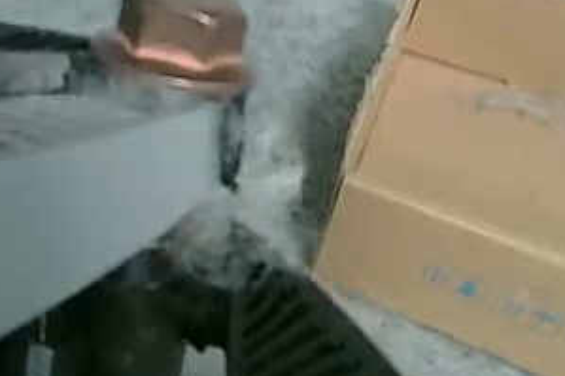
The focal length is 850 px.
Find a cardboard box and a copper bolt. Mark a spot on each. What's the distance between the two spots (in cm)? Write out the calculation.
Cardboard box: pixel (531, 116), depth ~ 37.4 cm
Copper bolt: pixel (178, 33), depth ~ 11.8 cm
Difference across the image ~ 15.7 cm
Depth difference = 37.4 - 11.8 = 25.6 cm
Straight-line distance = sqrt(difference across the image**2 + depth difference**2) = sqrt(15.7**2 + 25.6**2) = 30.0 cm
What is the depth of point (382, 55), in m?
0.316
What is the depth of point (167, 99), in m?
0.118
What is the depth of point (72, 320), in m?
0.116
